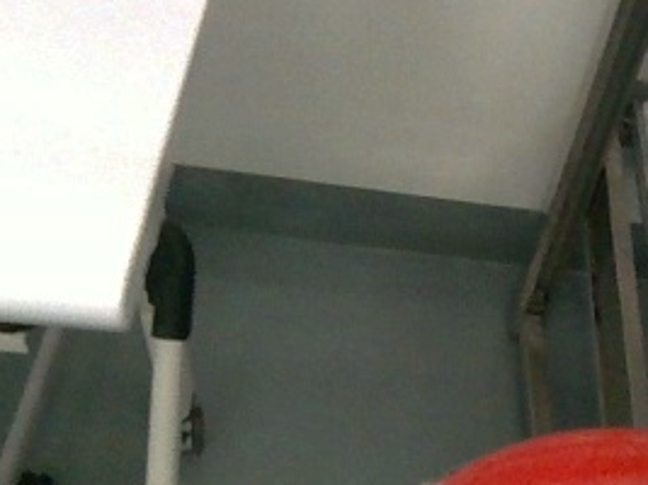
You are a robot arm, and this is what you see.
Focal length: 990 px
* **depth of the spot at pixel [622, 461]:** 6 cm
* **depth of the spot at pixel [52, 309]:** 46 cm
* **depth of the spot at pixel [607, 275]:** 111 cm
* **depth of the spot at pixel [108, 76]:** 57 cm
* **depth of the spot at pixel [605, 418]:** 106 cm
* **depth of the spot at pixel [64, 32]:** 60 cm
